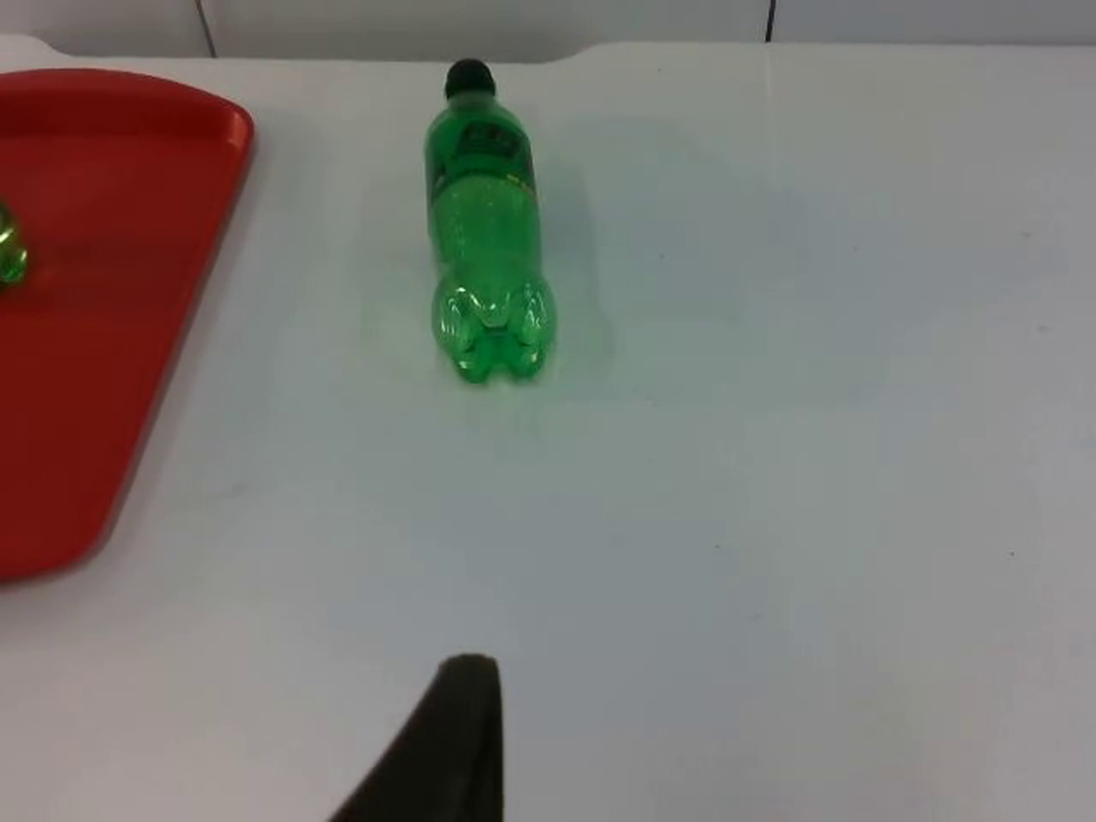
At what distance from the camera does the red tray appear? Round it.

Approx. 65cm.

I'm curious how wide the bottle at pixel (492,298) is. Round it.

Approx. 6cm.

